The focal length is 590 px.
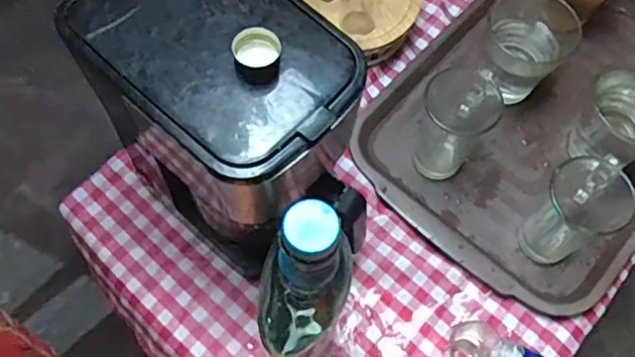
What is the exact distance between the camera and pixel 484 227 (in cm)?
61.1

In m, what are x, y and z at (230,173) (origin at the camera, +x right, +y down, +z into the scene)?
(-0.053, -0.003, 0.364)

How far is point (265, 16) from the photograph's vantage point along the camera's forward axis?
15.83 inches

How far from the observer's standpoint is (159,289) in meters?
0.578

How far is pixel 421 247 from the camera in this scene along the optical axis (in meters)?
0.595

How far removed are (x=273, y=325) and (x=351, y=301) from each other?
0.201 metres

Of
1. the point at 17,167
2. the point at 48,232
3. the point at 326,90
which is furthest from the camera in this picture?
the point at 48,232

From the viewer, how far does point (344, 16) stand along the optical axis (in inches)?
25.70

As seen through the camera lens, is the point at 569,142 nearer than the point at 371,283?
No

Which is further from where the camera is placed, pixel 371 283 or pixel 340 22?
pixel 340 22

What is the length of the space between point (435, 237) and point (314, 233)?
310 mm

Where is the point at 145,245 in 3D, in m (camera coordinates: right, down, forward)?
(-0.173, 0.067, 0.594)

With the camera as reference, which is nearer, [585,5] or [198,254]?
[198,254]

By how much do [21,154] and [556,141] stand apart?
0.544 metres

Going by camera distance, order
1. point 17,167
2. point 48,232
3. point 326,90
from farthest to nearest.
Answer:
point 48,232 → point 17,167 → point 326,90

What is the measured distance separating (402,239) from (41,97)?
361 millimetres

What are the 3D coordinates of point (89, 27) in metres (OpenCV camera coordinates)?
(-0.150, -0.100, 0.390)

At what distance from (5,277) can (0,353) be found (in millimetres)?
270

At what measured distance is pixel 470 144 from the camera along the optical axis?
0.648 m

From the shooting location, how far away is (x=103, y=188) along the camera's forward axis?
2.018 feet

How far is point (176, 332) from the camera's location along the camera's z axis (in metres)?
0.558

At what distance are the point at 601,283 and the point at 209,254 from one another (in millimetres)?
391

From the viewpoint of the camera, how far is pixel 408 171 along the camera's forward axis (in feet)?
2.060
